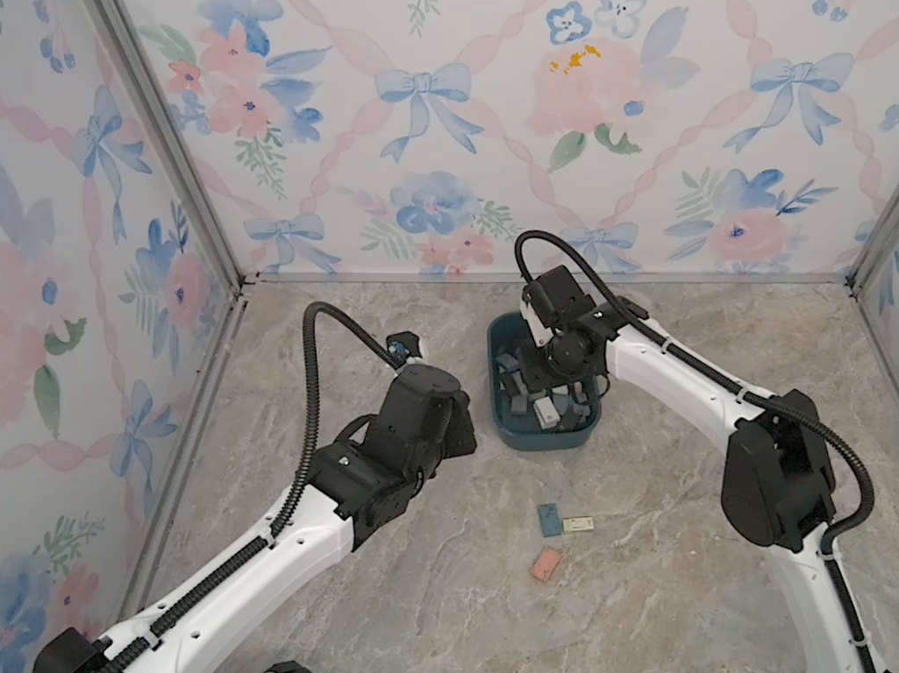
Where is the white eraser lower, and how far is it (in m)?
(545, 414), 1.017 m
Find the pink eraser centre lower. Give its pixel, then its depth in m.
(545, 565), 0.881 m
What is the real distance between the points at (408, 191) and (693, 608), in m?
0.78
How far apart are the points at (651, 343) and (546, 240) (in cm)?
18.3
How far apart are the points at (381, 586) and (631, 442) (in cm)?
42.1
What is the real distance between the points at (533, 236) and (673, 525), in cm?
45.7
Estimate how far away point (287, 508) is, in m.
0.50
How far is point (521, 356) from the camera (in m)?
0.89
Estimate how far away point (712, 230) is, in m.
1.18
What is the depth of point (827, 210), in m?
1.14
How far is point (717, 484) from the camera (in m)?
0.97
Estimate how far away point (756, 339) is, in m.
1.14
